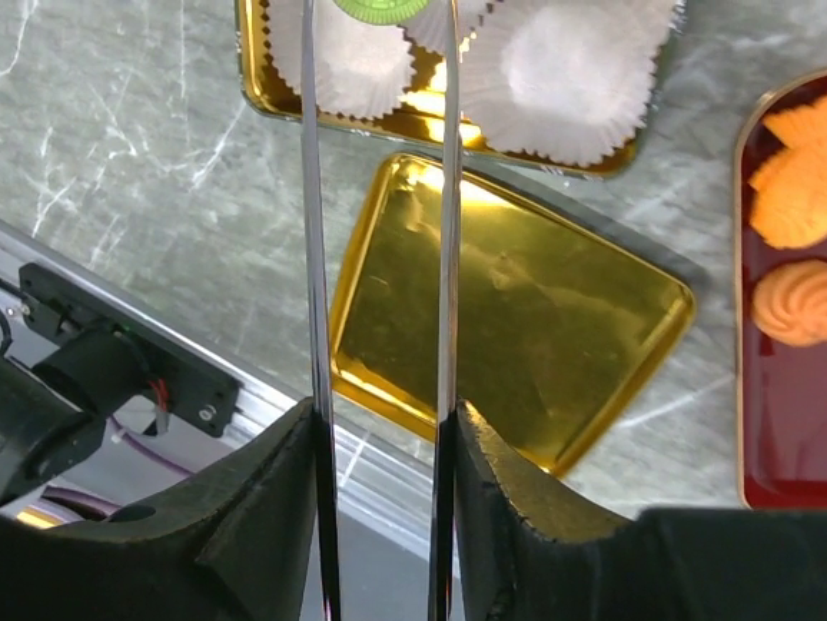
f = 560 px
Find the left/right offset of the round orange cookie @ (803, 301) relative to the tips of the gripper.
18.3 centimetres to the right, approximately.
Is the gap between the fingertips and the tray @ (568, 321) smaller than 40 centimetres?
yep
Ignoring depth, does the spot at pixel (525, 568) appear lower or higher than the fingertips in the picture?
The spot at pixel (525, 568) is lower in the picture.
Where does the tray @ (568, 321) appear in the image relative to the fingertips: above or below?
In the image, the tray @ (568, 321) is above the fingertips.
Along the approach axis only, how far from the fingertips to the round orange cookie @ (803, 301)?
Still 9.3 centimetres.
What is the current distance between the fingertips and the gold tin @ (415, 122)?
About 15.4 centimetres.
